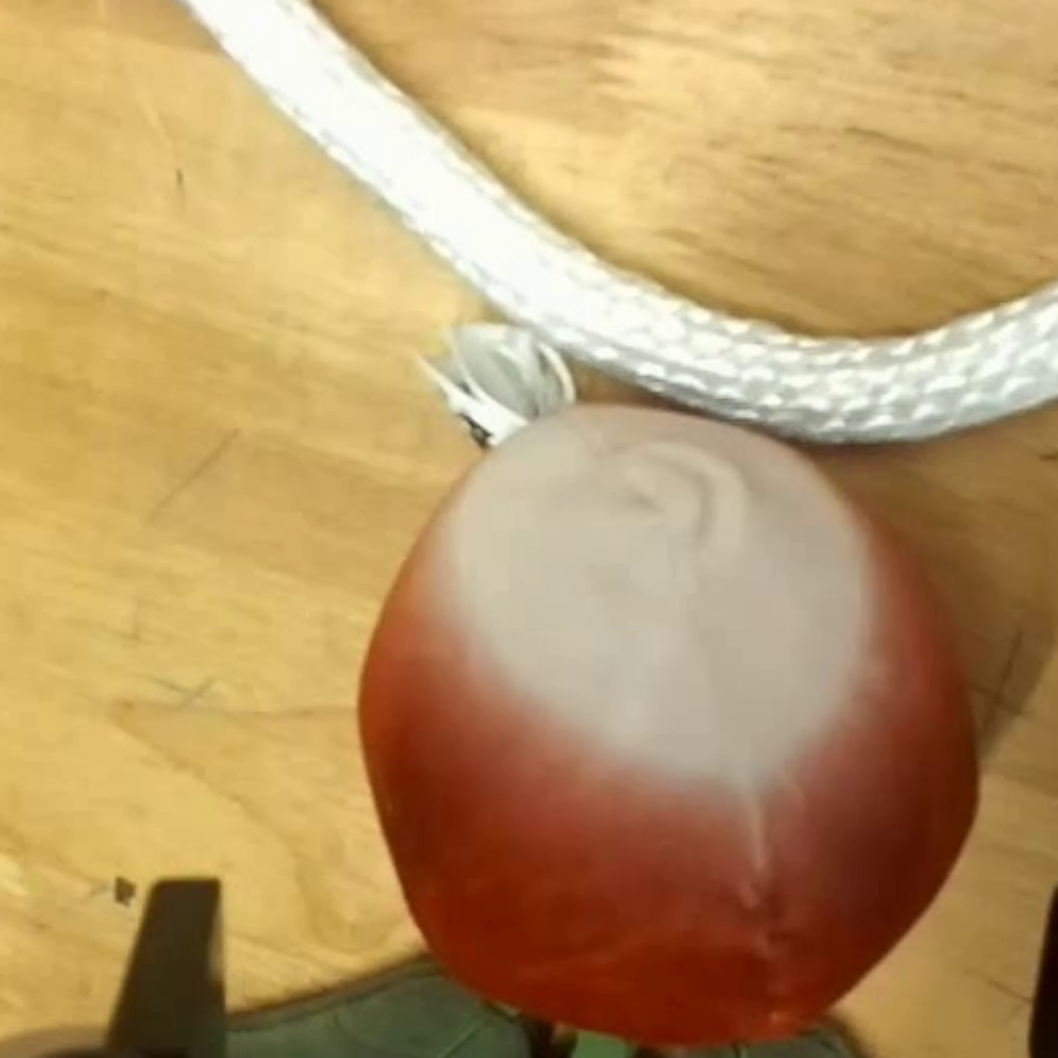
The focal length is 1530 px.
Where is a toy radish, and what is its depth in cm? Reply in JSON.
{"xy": [668, 725], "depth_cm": 17.4}
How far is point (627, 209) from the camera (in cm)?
21.1
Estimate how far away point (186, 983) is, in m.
0.133
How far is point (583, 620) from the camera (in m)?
0.179
